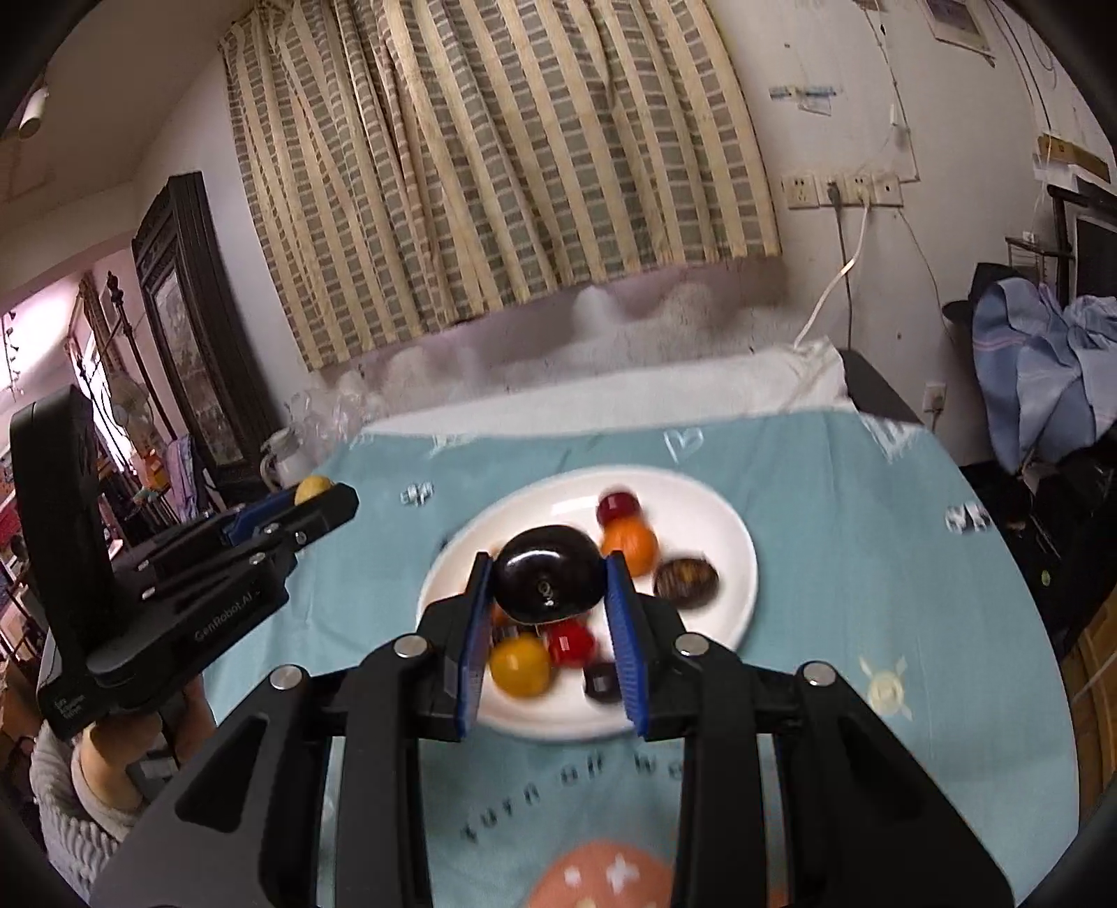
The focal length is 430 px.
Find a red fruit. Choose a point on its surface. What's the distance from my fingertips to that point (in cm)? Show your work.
Where the fingertips would meet: pixel (556, 574), depth ≈ 12.9 cm
Red fruit: pixel (614, 506), depth ≈ 35.0 cm
Ahead = object depth − fingertip depth = 35.0 − 12.9 = 22.1 cm
Right of the fingertips ≈ 5.0 cm
Down from the fingertips ≈ 0.5 cm
Straight-line distance = √(ahead² + right² + down²) = √(22.1² + 5.0² + 0.5²) = 22.7 cm
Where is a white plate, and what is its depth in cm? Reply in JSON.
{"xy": [688, 515], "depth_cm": 33.6}
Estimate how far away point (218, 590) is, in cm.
9.8
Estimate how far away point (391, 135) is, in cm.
79.2
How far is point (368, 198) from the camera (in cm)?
89.0
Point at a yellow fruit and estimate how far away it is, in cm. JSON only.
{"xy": [315, 483], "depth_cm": 19.1}
